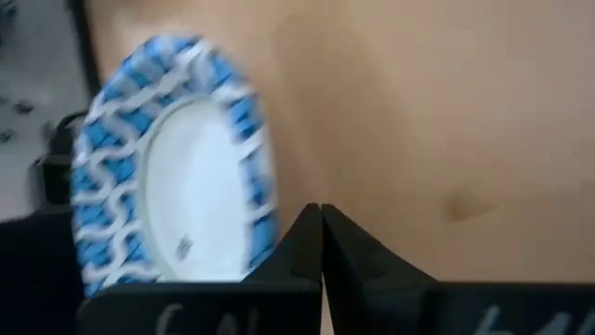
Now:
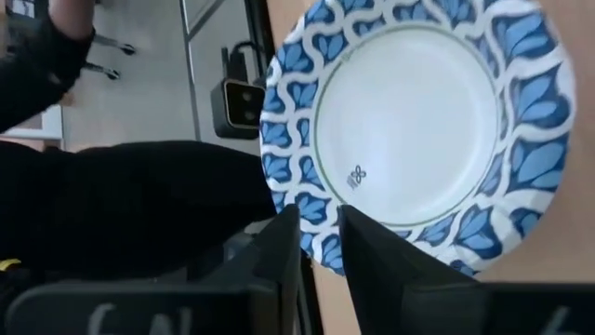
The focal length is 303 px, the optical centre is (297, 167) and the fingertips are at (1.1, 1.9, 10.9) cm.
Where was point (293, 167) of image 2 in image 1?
[116, 248]
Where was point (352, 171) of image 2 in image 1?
[180, 242]
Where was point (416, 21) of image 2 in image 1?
[204, 95]
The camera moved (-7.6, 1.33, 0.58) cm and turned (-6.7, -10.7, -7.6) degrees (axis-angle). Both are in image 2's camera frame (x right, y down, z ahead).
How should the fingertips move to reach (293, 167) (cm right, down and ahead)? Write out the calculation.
In image 1: (116, 248)
Lens distortion: small
Without the rotation = (116, 248) rotated by (6.7, 10.7, 7.6) degrees = (183, 187)
Shift in x = 183 − 293 = -110 px
Pixels from centre = 183 − 297 = -114 px
Depth = (focal length × move right − pixels from centre × move ahead) / shift = (303 × (-7.6) − (-114) × 0.58) / (-110) = (-2302.8 − (-66.12)) / (-110) = -2236.68 / (-110) = 20.3 cm
Right of the camera = (x − centre x) × depth / focal length = (293 − 297) × 20.3 / 303 = -0.3 cm
Down from the camera = (y − centre y) × depth / focal length = (167 − 167) × 20.3 / 303 = 0.0 cm
Offset = (right, down, depth) − fingertips = (-0.3, 0.0, 20.3) − (1.1, 1.9, 10.9) = (-1.4, -1.9, 9.4) cm
Between the fingers? no
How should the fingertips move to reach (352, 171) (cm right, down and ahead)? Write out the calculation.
In image 1: (180, 242)
Lens distortion: small
Without the rotation = (180, 242) rotated by (6.7, 10.7, 7.6) degrees = (237, 191)
Shift in x = 237 − 352 = -115 px
Pixels from centre = 237 − 297 = -60 px
Depth = (focal length × move right − pixels from centre × move ahead) / shift = (303 × (-7.6) − (-60) × 0.58) / (-115) = (-2302.8 − (-34.8)) / (-115) = -2268 / (-115) = 19.7 cm
Right of the camera = (x − centre x) × depth / focal length = (352 − 297) × 19.7 / 303 = 3.6 cm
Down from the camera = (y − centre y) × depth / focal length = (171 − 167) × 19.7 / 303 = 0.3 cm
Offset = (right, down, depth) − fingertips = (3.6, 0.3, 19.7) − (1.1, 1.9, 10.9) = (2.5, -1.6, 8.8) cm
Between the fingers? no
